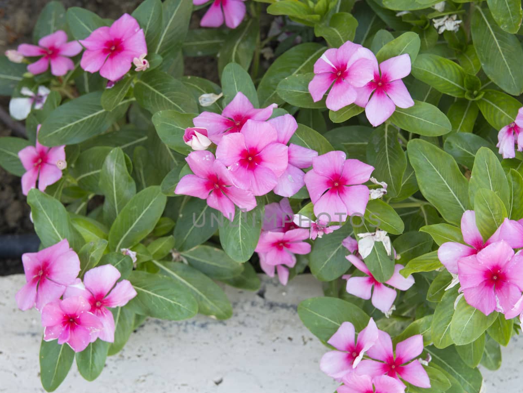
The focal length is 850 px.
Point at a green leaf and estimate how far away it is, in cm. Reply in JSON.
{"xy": [78, 120], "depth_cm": 59.0}
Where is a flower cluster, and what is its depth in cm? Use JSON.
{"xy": [512, 268], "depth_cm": 44.3}
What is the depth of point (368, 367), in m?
0.52
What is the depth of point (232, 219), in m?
0.53
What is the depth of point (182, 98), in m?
0.56
